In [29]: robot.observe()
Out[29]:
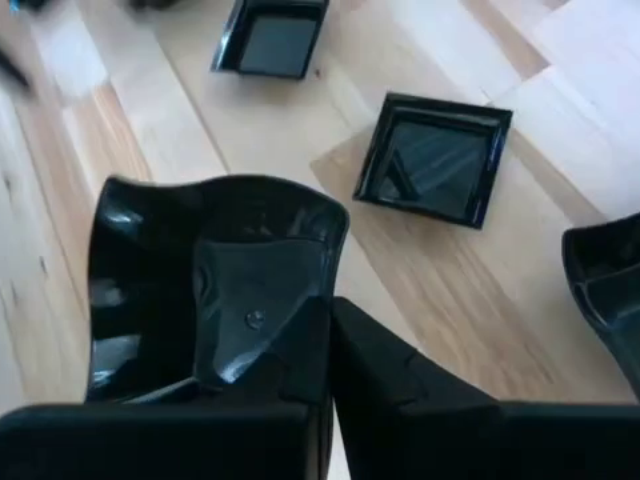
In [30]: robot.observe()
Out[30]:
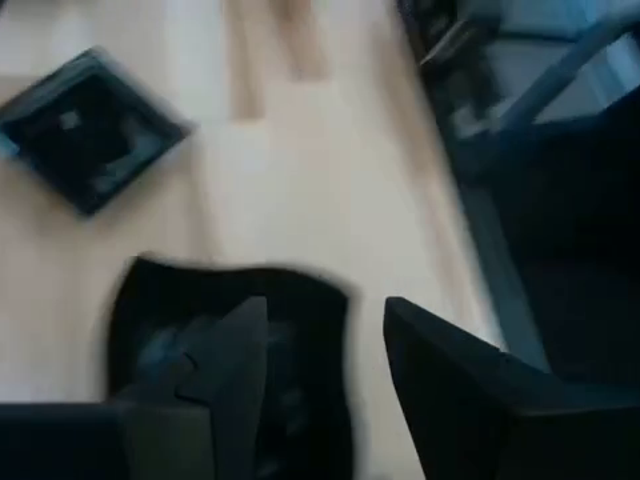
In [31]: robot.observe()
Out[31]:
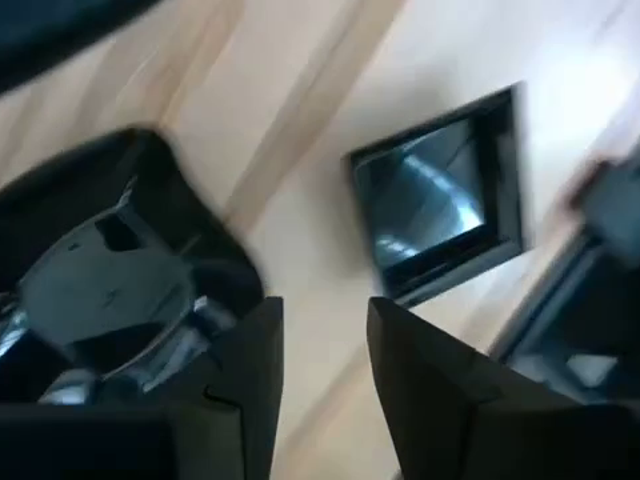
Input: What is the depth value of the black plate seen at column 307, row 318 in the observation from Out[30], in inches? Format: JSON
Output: {"answer_in": 6.5}
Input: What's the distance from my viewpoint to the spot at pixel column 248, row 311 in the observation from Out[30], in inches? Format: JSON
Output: {"answer_in": 3.8}
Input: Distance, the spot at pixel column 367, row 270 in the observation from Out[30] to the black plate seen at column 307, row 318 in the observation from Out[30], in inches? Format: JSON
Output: {"answer_in": 2.2}
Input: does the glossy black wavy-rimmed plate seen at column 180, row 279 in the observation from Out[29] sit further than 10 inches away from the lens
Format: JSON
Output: {"answer": false}
